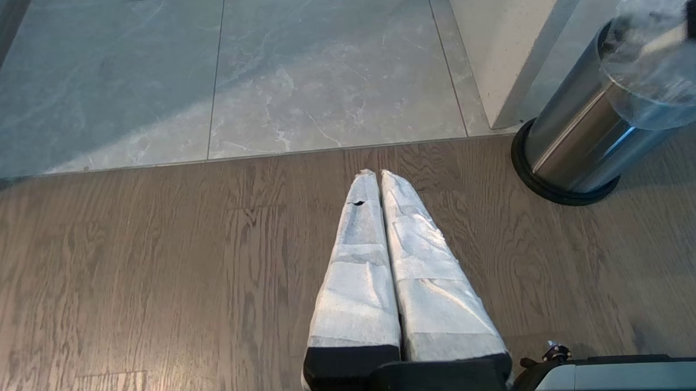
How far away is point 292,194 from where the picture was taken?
2.690ft

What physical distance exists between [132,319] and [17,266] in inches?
11.31

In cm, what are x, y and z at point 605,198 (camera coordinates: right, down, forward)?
(55.1, 0.8, 80.3)

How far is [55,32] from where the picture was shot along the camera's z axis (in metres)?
1.079

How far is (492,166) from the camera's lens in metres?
0.845

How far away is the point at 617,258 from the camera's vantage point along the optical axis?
2.431ft

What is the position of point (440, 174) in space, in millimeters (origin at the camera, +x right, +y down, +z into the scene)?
(204, -46, 838)

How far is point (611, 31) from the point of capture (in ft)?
1.915

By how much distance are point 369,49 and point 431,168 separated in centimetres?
40.2

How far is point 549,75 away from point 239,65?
0.809 m

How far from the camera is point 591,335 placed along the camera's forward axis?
2.217ft

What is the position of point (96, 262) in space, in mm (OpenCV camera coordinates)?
(-517, 138, 755)

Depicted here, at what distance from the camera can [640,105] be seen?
21.49 inches

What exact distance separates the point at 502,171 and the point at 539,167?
0.252ft

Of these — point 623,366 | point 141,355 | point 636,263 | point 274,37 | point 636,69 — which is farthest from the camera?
point 274,37

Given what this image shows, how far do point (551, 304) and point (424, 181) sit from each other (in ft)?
1.128

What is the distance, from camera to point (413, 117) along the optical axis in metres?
0.913

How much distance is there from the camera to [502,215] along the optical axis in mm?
790

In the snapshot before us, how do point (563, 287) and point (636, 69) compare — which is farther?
point (563, 287)

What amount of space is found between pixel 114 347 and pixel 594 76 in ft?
3.100

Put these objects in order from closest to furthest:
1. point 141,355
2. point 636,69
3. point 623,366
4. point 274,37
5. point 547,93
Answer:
point 623,366 → point 636,69 → point 141,355 → point 547,93 → point 274,37

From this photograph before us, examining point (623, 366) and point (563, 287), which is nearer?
point (623, 366)

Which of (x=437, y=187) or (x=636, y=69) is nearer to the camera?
(x=636, y=69)
